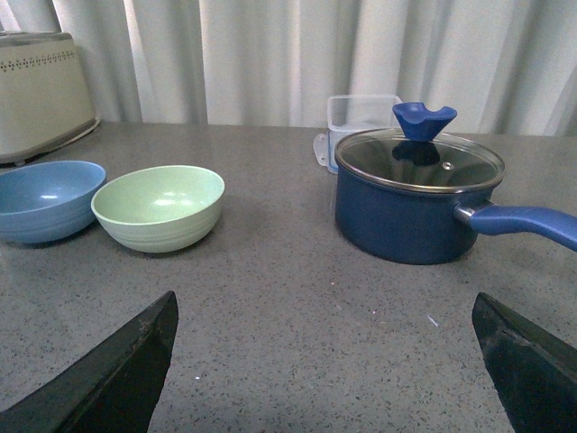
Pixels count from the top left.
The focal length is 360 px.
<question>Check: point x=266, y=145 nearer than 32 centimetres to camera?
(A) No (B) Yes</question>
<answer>A</answer>
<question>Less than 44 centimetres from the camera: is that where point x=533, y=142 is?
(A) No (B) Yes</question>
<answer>A</answer>
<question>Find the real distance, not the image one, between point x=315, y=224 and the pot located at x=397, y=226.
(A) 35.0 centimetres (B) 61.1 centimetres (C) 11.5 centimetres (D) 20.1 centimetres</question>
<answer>C</answer>
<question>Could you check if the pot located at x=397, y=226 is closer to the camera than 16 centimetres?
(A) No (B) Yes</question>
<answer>A</answer>
